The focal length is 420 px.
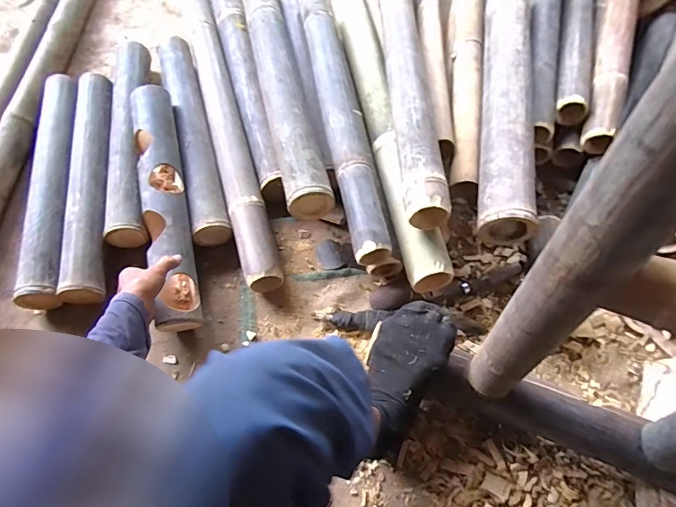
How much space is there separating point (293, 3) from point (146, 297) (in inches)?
30.82

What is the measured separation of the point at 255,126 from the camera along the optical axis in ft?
2.809

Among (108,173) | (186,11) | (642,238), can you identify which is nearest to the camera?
(642,238)

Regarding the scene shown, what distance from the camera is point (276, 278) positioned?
0.730 metres

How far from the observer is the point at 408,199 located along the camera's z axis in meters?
0.681

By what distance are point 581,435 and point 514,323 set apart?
0.852 feet

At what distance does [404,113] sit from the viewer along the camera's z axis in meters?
0.776

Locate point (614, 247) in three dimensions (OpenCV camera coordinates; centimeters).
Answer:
(19.5, -0.3, 32.7)

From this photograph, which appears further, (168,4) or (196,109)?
(168,4)

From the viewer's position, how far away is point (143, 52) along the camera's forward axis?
959 millimetres

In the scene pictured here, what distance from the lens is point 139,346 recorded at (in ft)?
1.760

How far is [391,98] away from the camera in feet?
2.711

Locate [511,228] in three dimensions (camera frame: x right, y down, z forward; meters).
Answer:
(0.269, -0.036, 0.706)

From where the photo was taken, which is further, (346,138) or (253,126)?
(253,126)

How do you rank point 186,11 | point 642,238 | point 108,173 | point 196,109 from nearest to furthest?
point 642,238
point 108,173
point 196,109
point 186,11

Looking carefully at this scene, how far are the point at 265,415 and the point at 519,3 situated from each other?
0.979m

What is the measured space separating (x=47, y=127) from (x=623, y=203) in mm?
981

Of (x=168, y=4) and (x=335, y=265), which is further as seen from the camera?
(x=168, y=4)

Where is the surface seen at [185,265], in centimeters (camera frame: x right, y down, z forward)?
(-26.7, 2.2, 71.2)

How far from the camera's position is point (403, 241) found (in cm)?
72.1

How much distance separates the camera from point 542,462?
2.131 ft

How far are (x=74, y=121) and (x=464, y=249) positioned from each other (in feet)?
2.702

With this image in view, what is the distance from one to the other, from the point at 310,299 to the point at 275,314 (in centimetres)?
6.9
